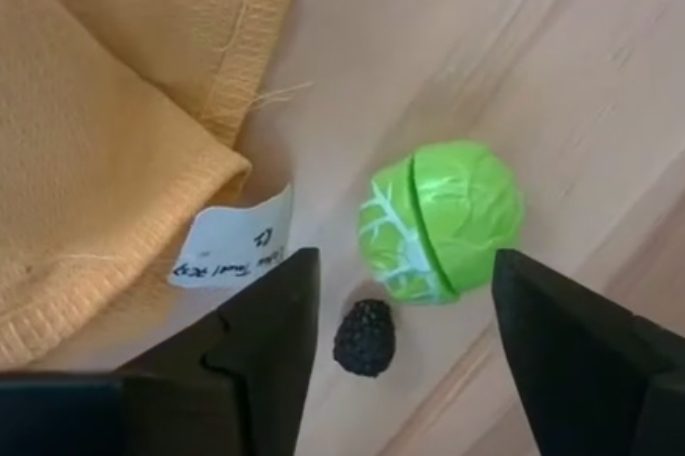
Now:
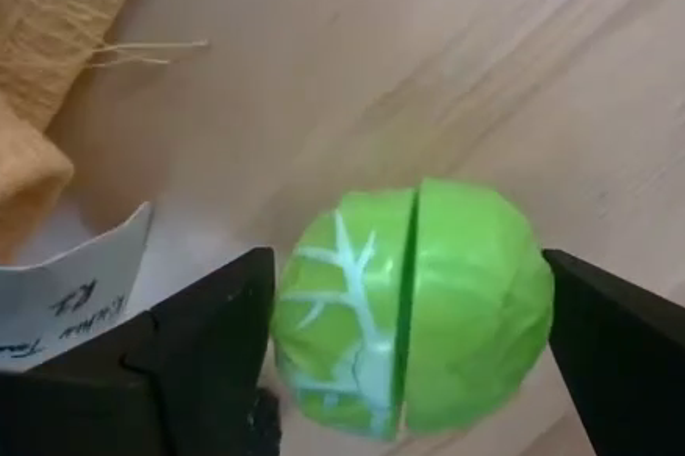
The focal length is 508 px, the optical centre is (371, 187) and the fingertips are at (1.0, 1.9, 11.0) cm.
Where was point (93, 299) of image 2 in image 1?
[271, 240]
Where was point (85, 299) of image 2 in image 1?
[268, 238]
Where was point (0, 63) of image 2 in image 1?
[207, 117]
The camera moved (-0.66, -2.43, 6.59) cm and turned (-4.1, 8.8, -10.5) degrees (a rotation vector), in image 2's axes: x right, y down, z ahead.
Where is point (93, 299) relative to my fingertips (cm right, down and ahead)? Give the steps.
Same point in image 1: (271, 240)
Lens distortion: small
Corrected for the turn = (271, 240) rotated by (4.1, -8.8, 10.5) degrees = (183, 178)
Disparity in y = 178 − 299 = -121 px
Pixels from centre = 178 − 187 = -9 px
Depth = (focal length × move down − pixels from centre × move ahead) / disparity = (508 × (-2.43) − (-9) × 6.59) / (-121) = (-1234.44 − (-59.31)) / (-121) = -1175.13 / (-121) = 9.7 cm
Right of the camera = (x − centre x) × depth / focal length = (93 − 371) × 9.7 / 508 = -5.3 cm
Down from the camera = (y − centre y) × depth / focal length = (299 − 187) × 9.7 / 508 = 2.1 cm
From the fingertips = (right, down, depth) − fingertips = (-5.3, 2.1, 9.7) − (1.0, 1.9, 11.0) = (-6.3, 0.2, -1.3) cm
Between the fingers? no
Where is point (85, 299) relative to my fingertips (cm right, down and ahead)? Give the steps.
Same point in image 1: (268, 238)
Lens distortion: small
Corrected for the turn = (268, 238) rotated by (4.1, -8.8, 10.5) degrees = (180, 175)
Disparity in y = 175 − 299 = -124 px
Pixels from centre = 175 − 187 = -12 px
Depth = (focal length × move down − pixels from centre × move ahead) / disparity = (508 × (-2.43) − (-12) × 6.59) / (-124) = (-1234.44 − (-79.08)) / (-124) = -1155.36 / (-124) = 9.3 cm
Right of the camera = (x − centre x) × depth / focal length = (85 − 371) × 9.3 / 508 = -5.2 cm
Down from the camera = (y − centre y) × depth / focal length = (299 − 187) × 9.3 / 508 = 2.1 cm
From the fingertips = (right, down, depth) − fingertips = (-5.2, 2.1, 9.3) − (1.0, 1.9, 11.0) = (-6.2, 0.2, -1.7) cm
Between the fingers? no
